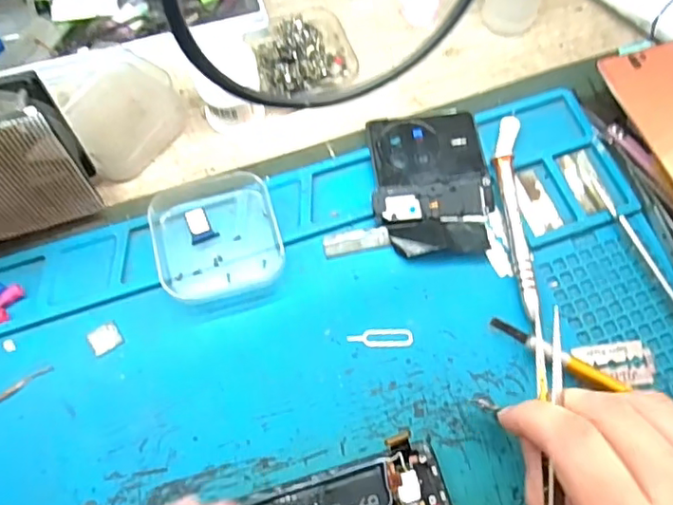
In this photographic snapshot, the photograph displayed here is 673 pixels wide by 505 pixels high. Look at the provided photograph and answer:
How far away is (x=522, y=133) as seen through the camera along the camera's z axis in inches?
13.53

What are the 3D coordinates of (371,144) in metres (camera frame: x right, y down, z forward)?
(0.020, -0.061, 0.338)

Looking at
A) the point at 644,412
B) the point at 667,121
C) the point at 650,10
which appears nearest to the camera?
the point at 644,412

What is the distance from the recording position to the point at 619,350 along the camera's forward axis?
297mm

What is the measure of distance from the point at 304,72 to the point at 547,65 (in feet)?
0.505

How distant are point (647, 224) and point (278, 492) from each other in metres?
0.238

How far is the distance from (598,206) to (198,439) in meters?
0.244

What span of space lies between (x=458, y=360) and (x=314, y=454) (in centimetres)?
8.3

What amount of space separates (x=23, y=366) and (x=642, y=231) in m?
0.329

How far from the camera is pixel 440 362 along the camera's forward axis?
0.296 meters

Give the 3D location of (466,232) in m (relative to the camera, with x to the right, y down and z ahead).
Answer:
(0.070, -0.011, 0.319)

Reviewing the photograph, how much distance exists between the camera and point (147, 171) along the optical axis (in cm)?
34.4

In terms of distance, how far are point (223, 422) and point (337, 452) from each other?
0.056 metres

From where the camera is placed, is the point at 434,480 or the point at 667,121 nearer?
the point at 434,480

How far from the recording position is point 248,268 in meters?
0.311

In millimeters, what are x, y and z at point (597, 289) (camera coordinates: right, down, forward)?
(138, 19, 311)

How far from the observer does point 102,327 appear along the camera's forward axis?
11.89 inches

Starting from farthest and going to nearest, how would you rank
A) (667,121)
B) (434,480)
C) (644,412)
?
(667,121)
(434,480)
(644,412)

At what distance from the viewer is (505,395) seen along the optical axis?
0.951 ft

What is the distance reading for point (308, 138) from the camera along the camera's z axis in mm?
353

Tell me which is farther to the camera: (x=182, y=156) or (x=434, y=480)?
(x=182, y=156)

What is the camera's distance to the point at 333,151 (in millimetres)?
345
